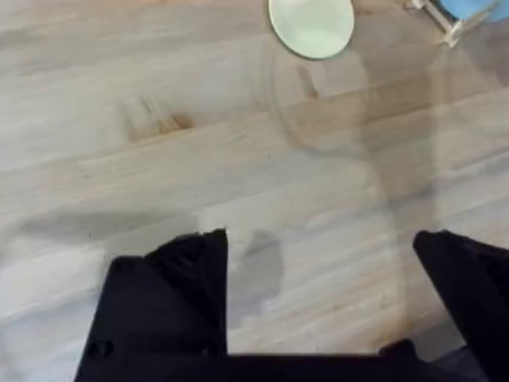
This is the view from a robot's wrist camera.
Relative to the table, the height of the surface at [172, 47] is 0.0 centimetres.
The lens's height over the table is 45.3 centimetres.
